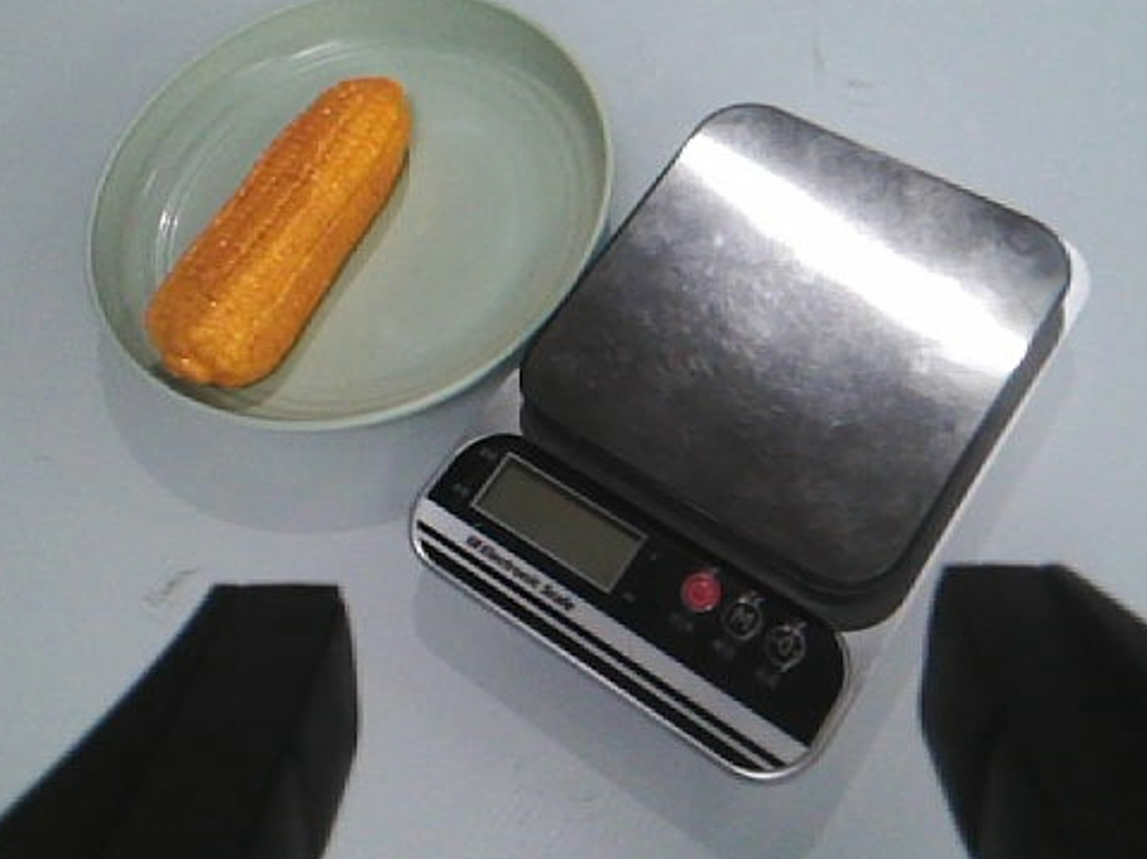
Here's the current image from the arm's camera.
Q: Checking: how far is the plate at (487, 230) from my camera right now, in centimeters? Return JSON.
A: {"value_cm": 44.2}
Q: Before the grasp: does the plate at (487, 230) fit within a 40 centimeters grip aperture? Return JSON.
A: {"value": true}
